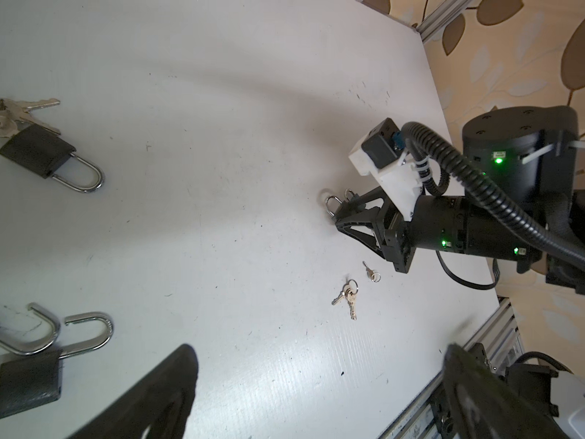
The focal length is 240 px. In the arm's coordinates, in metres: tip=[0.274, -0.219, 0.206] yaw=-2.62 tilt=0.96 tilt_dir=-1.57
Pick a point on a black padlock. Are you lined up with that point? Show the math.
Black padlock: pixel (35, 148)
Where the gripper would land if lowered straight down: (206, 328)
Gap right in the image ≈ -0.146 m
Gap up in the image ≈ 0.131 m
Image right, in the arm's axes = (cos(yaw), sin(yaw)) = (cos(-2.62), sin(-2.62)) = (-0.867, -0.498)
Image up, in the arm's axes = (-sin(yaw), cos(yaw)) = (0.498, -0.867)
Move = gap right · image right + gap up · image up = -0.146 · (-0.867, -0.498) + 0.131 · (0.498, -0.867) = (0.192, -0.041) m
Target = tip + move = (0.274, -0.219) + (0.192, -0.041) = (0.466, -0.260) m
Length of the move = √(0.192² + (-0.041)²) = 0.196 m
Lined up (within 0.02 m)? 0.196 ≥ 0.02, so no
